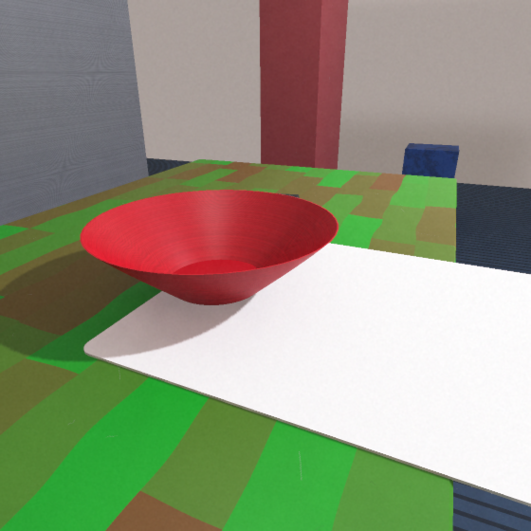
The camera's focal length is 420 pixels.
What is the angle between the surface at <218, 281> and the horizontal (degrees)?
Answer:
44 degrees.
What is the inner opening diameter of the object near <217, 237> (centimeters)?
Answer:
21.5cm.
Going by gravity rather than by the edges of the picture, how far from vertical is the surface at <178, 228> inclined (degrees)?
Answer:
48 degrees.
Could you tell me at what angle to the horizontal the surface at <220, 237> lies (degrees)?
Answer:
42 degrees.
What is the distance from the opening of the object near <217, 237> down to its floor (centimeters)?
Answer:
5.7cm.
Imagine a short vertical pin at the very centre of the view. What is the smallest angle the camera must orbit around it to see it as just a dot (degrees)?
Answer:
65 degrees.
